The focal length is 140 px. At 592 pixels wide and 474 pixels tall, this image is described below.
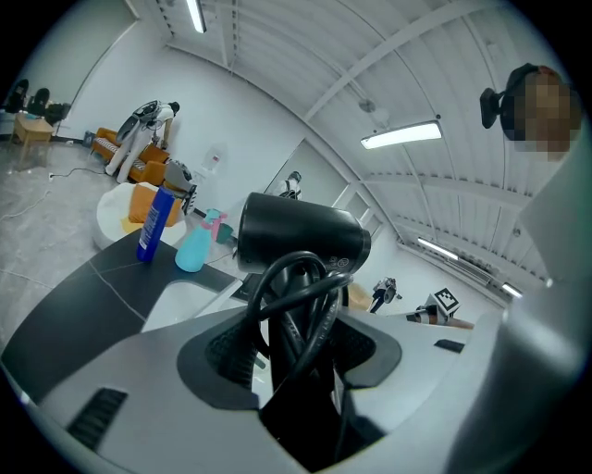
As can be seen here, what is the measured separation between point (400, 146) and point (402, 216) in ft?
9.201

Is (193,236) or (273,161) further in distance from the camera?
(273,161)

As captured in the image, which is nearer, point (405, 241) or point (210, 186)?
point (210, 186)

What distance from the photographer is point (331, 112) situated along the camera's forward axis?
192.8cm

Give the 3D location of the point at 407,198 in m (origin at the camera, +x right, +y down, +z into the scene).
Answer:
(2.671, -0.949, 2.730)

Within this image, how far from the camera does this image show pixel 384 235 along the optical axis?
4369mm

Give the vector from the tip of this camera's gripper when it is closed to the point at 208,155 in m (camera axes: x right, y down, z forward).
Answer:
(-1.514, -1.494, 1.893)

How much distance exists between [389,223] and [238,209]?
4.697m

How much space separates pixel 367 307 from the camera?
267.6cm

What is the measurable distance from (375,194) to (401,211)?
98.0 centimetres

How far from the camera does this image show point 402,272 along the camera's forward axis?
425.2 centimetres

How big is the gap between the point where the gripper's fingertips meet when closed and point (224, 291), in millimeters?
340

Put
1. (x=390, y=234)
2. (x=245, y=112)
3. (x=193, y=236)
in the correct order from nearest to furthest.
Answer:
(x=193, y=236) < (x=245, y=112) < (x=390, y=234)

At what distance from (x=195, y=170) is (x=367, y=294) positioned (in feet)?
13.935

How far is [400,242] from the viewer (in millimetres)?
4660

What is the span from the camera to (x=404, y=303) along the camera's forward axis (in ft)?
12.175

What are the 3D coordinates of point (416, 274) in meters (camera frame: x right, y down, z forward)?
(4.184, 1.242, 3.833)

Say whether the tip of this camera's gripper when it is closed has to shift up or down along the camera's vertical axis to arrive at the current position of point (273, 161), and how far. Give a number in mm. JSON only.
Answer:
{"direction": "up", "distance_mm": 1628}

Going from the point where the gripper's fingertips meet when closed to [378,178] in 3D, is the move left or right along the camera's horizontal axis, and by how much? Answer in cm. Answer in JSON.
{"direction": "right", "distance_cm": 187.9}

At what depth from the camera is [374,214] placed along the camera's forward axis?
13.212 feet

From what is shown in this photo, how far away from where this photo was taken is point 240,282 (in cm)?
40.3

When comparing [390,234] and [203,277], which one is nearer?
[203,277]

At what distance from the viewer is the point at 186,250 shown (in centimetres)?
32.2

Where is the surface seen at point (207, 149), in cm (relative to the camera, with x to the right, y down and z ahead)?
(-163.5, -166.9, 210.6)

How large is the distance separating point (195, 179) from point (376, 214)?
472.0cm

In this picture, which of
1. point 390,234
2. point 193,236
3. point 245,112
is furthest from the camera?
point 390,234

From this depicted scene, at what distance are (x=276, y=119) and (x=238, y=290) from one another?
3190mm
